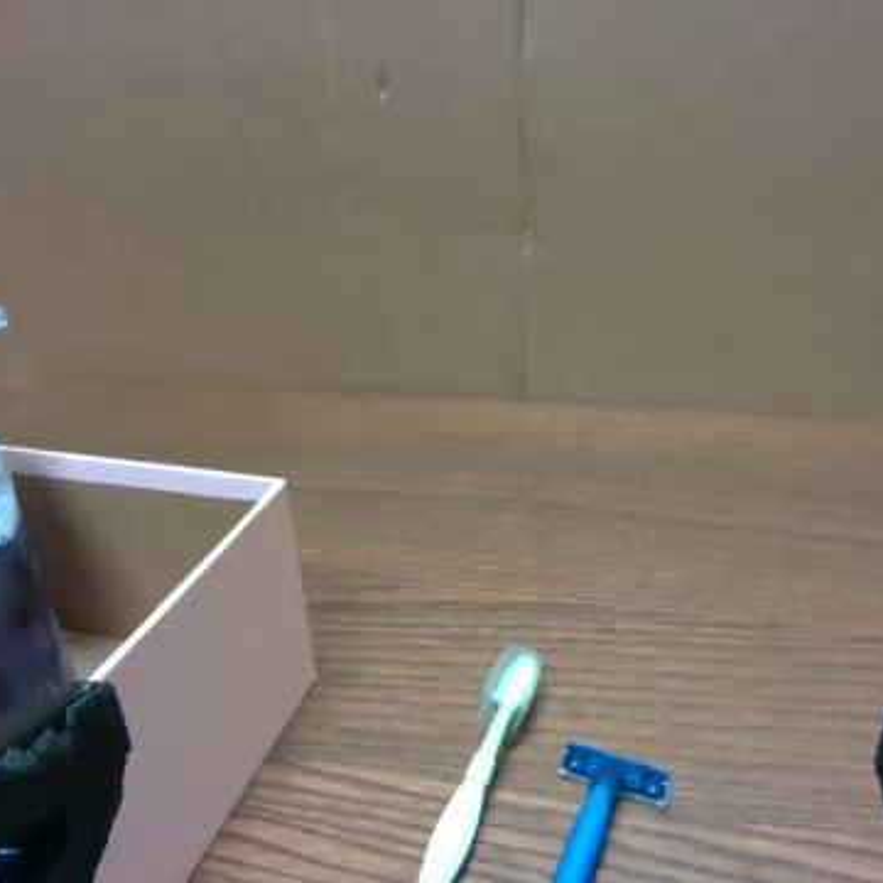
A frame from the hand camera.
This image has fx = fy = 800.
**If this photo were printed and then turned round through a full circle, which side would the blue razor at (597, 798) be on, right or left?
Options: left | right**
right

**In a horizontally flipped print of this photo, which half, left or right, should you tell a friend to check for the part of the box at (217, 663)?
Options: right | left**
right

**Which way should the gripper drift, left or right, to steer clear of the box at (217, 663)?
Options: left | right**
right

